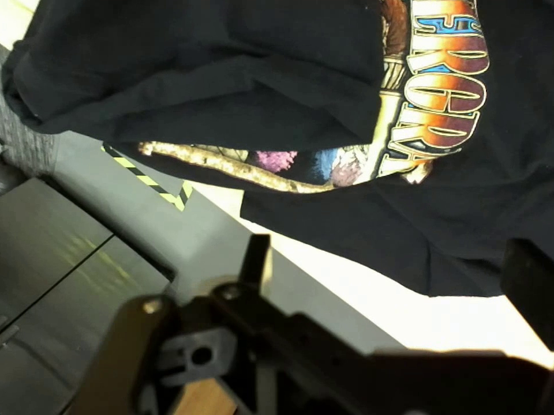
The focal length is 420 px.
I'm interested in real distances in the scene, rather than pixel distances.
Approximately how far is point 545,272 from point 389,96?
180 mm

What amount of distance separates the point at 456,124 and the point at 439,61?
40 mm

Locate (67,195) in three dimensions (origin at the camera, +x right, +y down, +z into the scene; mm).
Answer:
(-1138, -65, 2424)

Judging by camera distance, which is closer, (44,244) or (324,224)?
(324,224)

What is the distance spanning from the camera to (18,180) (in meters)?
2.40

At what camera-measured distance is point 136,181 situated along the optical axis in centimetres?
207.8

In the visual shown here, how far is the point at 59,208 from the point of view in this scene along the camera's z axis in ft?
7.46

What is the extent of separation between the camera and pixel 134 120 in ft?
1.25

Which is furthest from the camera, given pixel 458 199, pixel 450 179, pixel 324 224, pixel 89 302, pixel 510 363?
pixel 89 302

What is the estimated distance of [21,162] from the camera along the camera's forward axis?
2.44m

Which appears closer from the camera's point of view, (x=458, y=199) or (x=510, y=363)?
(x=510, y=363)

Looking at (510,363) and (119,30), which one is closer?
(510,363)

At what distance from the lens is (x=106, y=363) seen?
89 millimetres

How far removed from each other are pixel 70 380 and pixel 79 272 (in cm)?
49.9

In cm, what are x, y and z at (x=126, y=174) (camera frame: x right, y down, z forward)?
(-70.7, -15.8, 207.5)

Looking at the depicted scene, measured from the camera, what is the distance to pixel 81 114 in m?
0.38

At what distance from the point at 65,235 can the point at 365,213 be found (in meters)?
2.17

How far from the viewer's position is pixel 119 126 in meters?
0.39

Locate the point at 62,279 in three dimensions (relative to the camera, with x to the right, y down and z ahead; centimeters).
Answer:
(-102.0, 34.4, 212.2)

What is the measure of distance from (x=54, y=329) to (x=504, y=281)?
2221 millimetres

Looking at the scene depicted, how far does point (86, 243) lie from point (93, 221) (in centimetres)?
12.2

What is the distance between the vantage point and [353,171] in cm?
30.5

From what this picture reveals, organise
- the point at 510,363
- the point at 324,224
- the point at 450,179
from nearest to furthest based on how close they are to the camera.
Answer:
the point at 510,363, the point at 450,179, the point at 324,224
